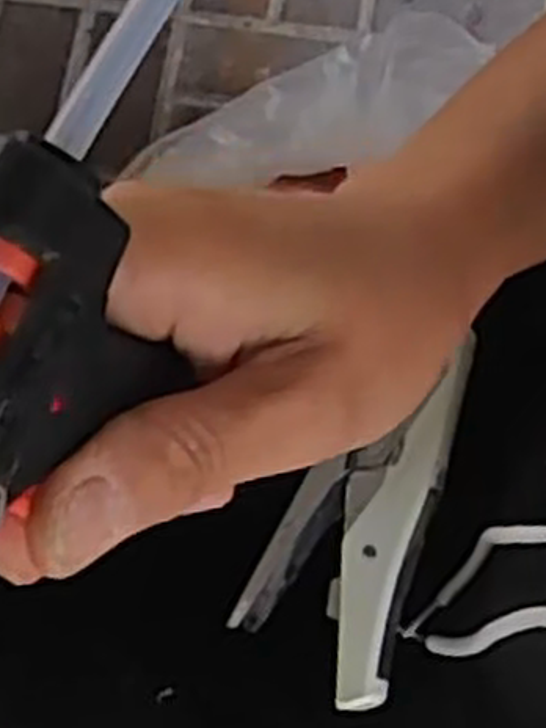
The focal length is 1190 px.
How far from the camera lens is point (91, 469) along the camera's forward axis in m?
0.203

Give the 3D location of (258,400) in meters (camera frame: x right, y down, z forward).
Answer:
(-0.003, 0.007, 0.219)

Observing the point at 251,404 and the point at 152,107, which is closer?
the point at 251,404

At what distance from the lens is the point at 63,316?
188 mm

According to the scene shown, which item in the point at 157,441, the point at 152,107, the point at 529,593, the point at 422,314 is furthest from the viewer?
the point at 152,107

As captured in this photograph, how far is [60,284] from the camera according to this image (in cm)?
18.5

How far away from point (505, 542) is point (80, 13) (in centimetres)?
93.3

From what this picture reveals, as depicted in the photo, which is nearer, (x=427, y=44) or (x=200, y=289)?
(x=200, y=289)

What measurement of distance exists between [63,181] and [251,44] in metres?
1.074

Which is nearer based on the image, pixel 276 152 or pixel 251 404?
pixel 251 404

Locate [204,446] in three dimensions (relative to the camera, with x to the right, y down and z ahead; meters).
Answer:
(-0.012, 0.014, 0.213)

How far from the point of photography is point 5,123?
124.0cm

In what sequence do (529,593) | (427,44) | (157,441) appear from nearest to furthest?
(157,441) → (529,593) → (427,44)

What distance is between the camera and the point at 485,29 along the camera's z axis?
4.012ft

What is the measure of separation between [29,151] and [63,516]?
6.1 centimetres

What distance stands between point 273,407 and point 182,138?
66.3cm

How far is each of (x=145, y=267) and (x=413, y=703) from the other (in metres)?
0.366

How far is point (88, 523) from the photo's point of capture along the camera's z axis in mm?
203

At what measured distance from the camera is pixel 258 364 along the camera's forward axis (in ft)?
0.740

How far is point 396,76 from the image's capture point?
85.4 centimetres

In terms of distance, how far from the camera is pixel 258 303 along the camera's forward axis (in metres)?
0.222

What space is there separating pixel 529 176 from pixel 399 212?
58 mm

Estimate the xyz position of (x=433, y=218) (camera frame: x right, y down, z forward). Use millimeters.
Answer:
(37, -34, 274)
